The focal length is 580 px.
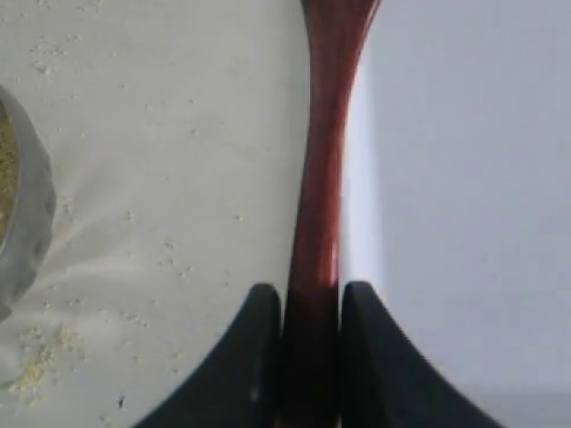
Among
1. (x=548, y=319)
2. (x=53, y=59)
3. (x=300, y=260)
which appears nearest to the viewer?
(x=300, y=260)

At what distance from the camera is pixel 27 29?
1.046ft

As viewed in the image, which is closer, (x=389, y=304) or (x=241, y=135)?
(x=389, y=304)

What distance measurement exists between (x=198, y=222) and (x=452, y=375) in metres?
0.128

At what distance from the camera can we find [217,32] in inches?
11.81

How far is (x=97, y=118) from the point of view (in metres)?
0.296

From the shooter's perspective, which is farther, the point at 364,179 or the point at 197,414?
the point at 364,179

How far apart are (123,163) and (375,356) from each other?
0.223 meters

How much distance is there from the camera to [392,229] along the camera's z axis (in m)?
0.254

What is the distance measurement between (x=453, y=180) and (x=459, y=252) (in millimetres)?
33

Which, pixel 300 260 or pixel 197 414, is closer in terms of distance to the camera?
pixel 197 414

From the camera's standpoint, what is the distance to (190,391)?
3.15 inches

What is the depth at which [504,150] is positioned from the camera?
255mm

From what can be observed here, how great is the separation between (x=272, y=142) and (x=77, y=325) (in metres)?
0.120

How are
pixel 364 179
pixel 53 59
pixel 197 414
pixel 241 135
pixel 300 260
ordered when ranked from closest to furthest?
pixel 197 414 → pixel 300 260 → pixel 364 179 → pixel 241 135 → pixel 53 59

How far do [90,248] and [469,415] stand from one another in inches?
9.12

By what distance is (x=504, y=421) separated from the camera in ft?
0.733

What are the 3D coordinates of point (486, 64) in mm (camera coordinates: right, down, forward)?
(96, -71, 269)

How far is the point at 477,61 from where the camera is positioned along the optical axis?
0.886 feet

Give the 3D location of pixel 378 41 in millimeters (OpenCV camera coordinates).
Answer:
(46, -86, 282)

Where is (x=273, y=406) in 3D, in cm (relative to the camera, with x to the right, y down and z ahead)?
(-0.2, 3.3, 10.3)

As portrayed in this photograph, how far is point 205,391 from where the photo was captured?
3.14 inches

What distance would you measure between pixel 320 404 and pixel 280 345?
0.038 ft
